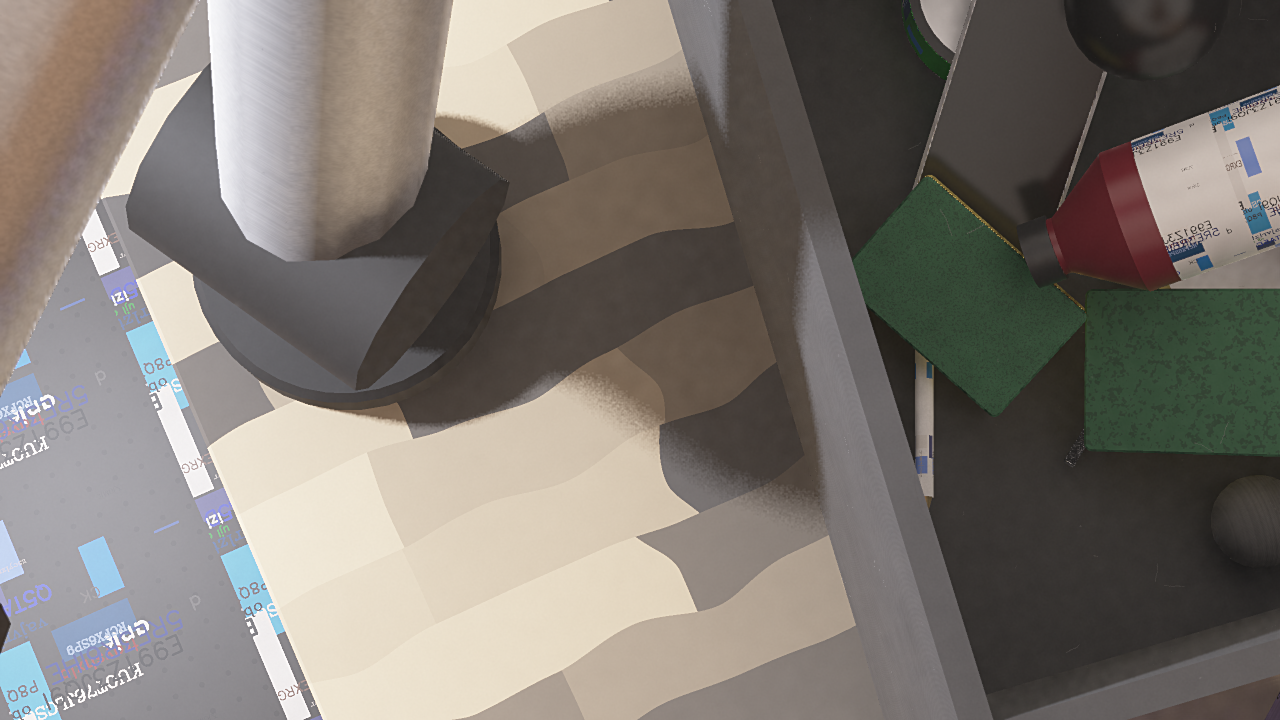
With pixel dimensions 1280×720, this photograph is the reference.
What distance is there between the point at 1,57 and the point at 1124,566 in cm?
69.7

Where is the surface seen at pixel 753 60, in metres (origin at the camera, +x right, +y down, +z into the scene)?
(0.044, -0.116, 0.875)

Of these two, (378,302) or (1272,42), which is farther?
(1272,42)

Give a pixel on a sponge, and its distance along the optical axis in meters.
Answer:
(963,296), 1.029 meters

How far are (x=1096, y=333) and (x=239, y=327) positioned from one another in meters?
0.392

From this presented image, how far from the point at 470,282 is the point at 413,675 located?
0.604 ft

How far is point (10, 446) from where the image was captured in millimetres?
1779

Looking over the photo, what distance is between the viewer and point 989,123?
105.2cm

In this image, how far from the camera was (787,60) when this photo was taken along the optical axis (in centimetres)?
86.8

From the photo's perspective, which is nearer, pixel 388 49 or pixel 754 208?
pixel 388 49

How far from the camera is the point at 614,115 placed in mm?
1089

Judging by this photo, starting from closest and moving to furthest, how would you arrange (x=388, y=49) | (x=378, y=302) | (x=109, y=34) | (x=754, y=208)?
(x=109, y=34)
(x=388, y=49)
(x=378, y=302)
(x=754, y=208)

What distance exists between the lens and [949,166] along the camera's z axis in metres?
1.060

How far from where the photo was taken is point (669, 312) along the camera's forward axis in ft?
3.529

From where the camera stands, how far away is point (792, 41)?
109.3 centimetres

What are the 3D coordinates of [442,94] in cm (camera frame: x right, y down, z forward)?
(-9.5, -12.8, 108.9)

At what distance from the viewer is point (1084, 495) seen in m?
1.064

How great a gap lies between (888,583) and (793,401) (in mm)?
160
